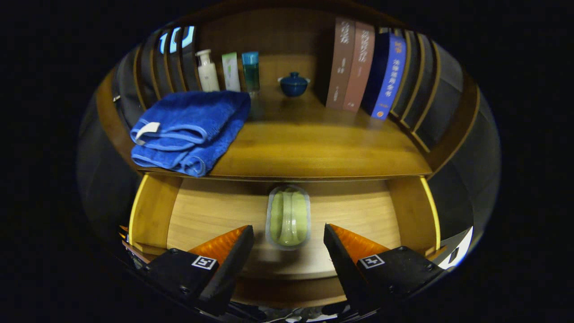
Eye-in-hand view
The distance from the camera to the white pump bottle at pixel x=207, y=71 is 22.7 cm.
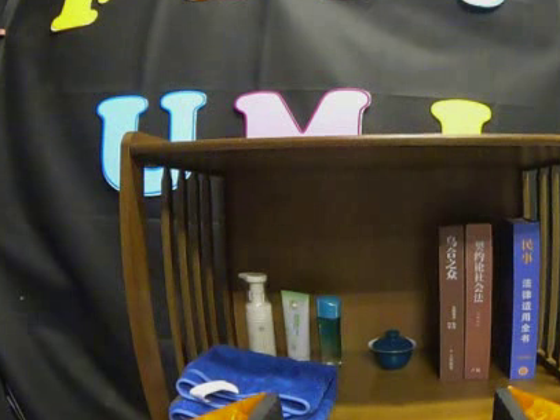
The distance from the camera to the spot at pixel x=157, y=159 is 52.6 cm.
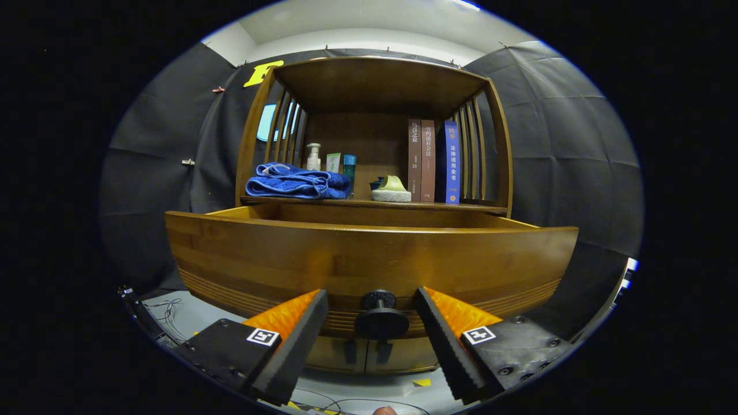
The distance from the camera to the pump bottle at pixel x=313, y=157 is 53.3 cm.
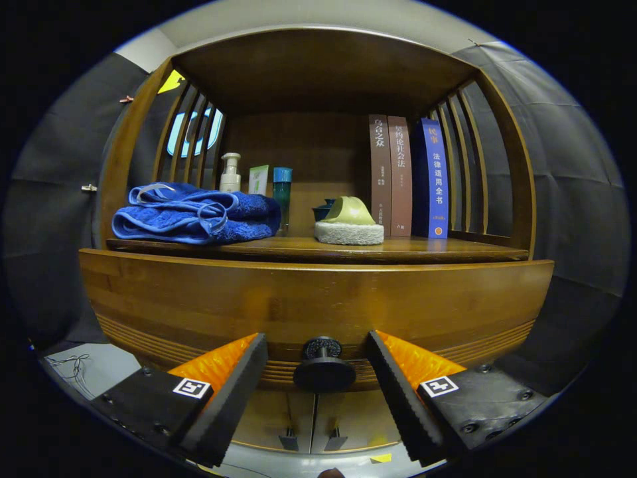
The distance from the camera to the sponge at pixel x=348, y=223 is 21.6 cm.
